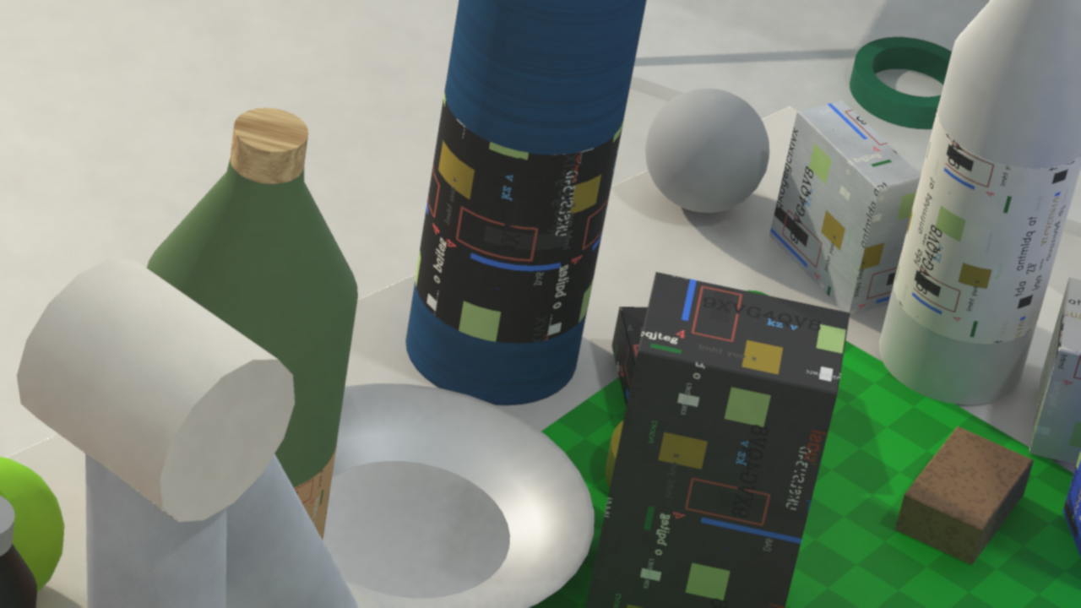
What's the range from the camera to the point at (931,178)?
roughly 1.92 m
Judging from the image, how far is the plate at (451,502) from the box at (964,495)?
roughly 0.25 m
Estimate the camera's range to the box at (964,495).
roughly 1.88 m
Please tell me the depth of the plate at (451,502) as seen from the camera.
roughly 1.85 m
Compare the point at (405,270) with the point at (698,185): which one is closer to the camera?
the point at (698,185)
